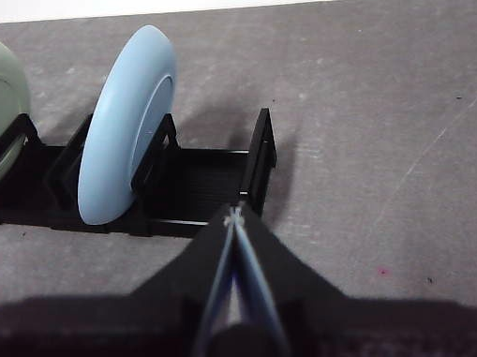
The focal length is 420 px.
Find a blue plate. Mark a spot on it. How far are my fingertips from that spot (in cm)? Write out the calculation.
Where the fingertips would meet: pixel (234, 215), depth ≈ 13.4 cm
Blue plate: pixel (137, 95), depth ≈ 33.7 cm
Forward = object depth − fingertip depth = 33.7 − 13.4 = 20.3 cm
Right of the fingertips ≈ -7.8 cm
Down from the fingertips ≈ -5.7 cm
Straight-line distance = √(forward² + right² + down²) = √(20.3² + (-7.8)² + (-5.7)²) = 22.5 cm
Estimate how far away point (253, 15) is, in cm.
76.9
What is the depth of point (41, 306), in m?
0.056
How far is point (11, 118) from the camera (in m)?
0.500
